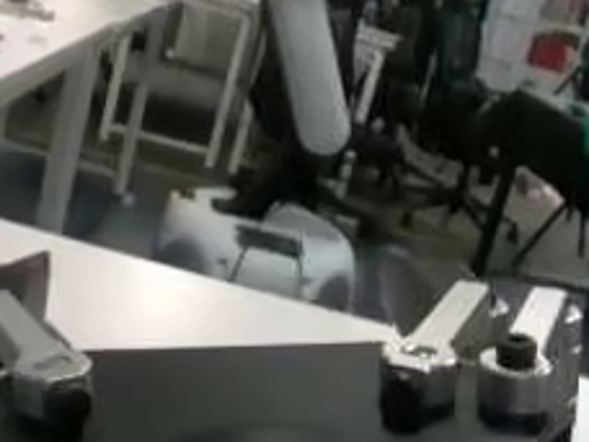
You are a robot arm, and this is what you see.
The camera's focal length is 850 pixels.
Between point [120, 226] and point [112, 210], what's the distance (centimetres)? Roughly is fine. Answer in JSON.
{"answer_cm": 15}
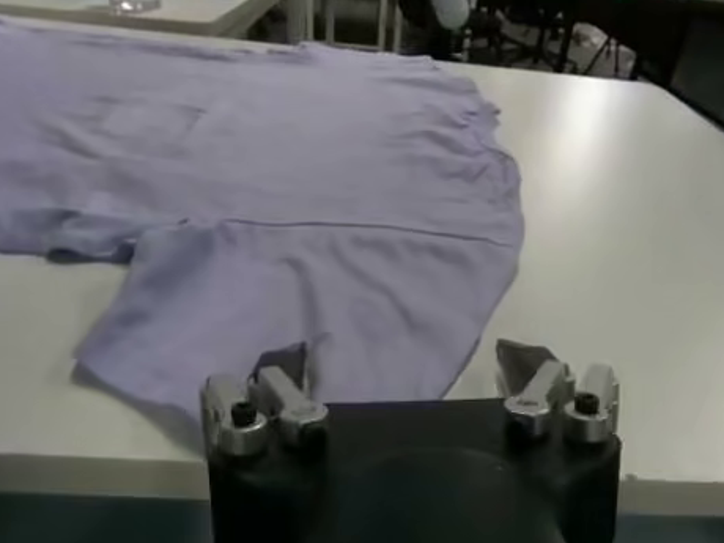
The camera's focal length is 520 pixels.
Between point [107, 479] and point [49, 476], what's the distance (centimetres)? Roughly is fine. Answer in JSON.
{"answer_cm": 2}
